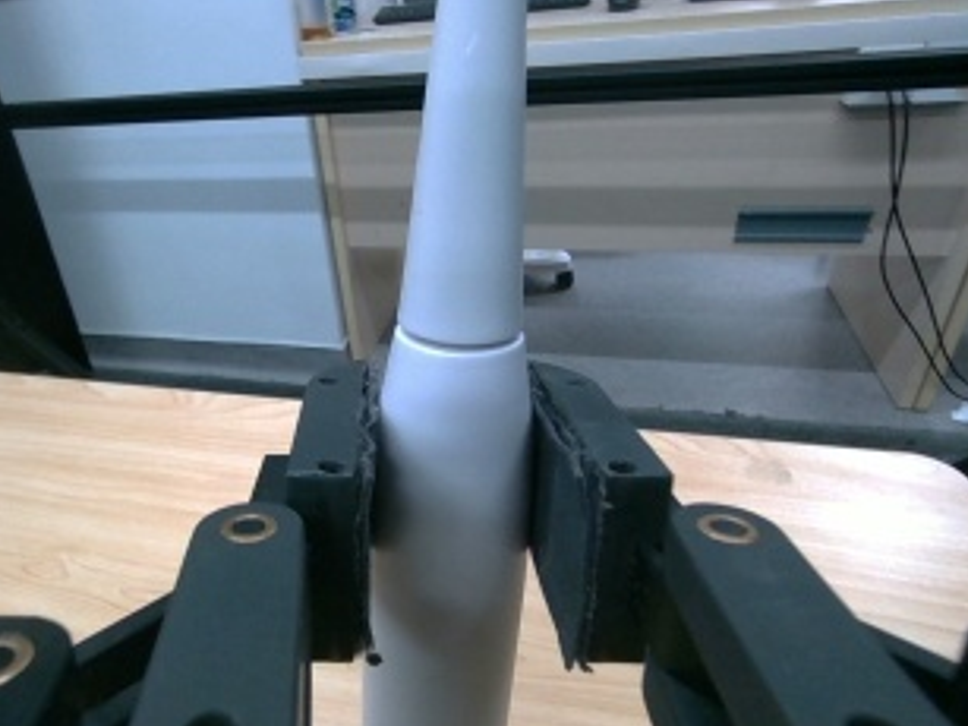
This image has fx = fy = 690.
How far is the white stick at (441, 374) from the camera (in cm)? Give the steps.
Actual size ≈ 1.8 cm
Endpoints: (389, 372), (528, 379)
Size in pixels = √((528 - 389)² + (379 - 372)²) = 139 px
Distance from the camera = focal length × actual size / size in pixels = 690 × 1.8 / 139 = 8.9 cm
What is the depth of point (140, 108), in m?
1.069
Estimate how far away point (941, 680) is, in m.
0.060
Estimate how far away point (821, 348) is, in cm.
146.9
